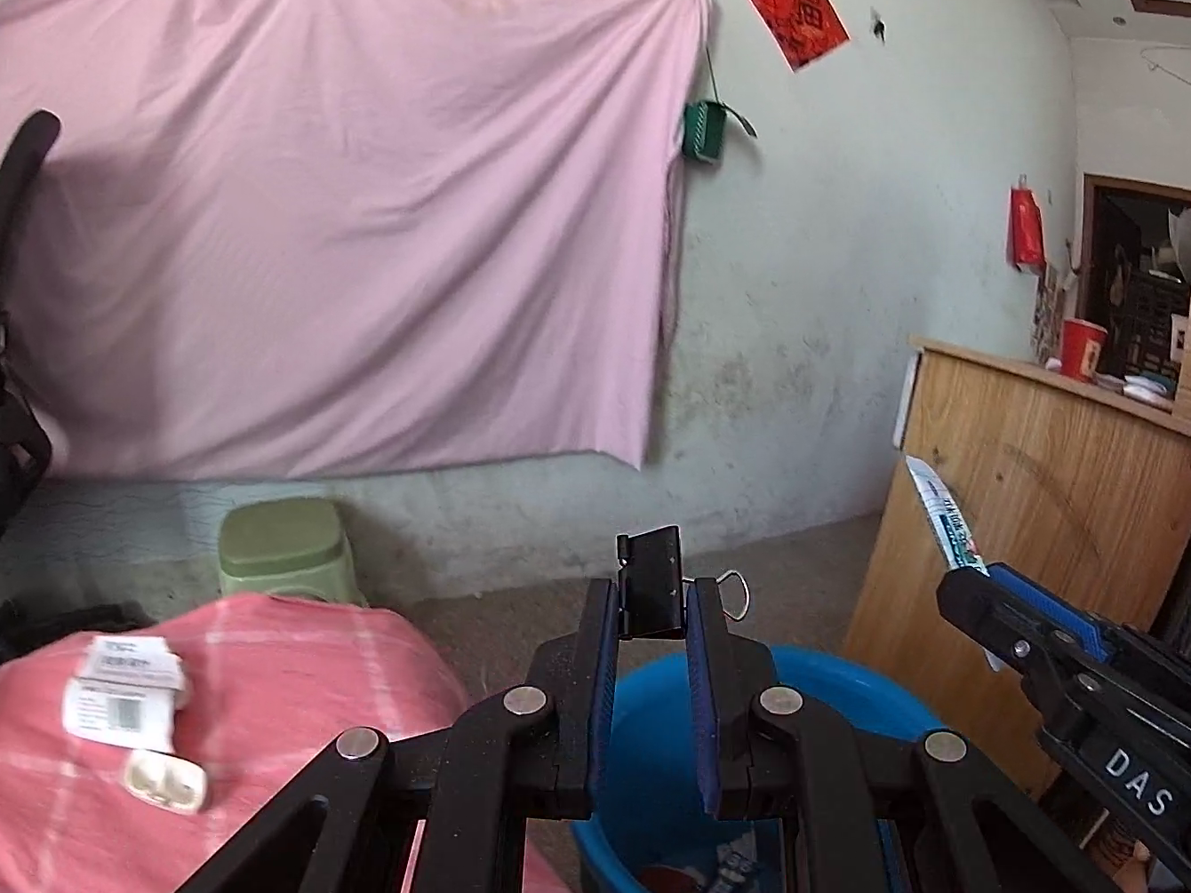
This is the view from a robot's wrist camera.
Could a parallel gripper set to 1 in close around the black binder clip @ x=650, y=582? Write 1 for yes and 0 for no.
1
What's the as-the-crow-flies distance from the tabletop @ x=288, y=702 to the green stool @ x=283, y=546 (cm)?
~60.4 cm
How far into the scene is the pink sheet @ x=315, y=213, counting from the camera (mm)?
~720 mm
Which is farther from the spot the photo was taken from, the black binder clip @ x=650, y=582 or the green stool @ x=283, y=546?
The green stool
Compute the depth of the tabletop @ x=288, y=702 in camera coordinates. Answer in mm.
~221 mm
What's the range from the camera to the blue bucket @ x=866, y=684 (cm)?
~36.6 cm
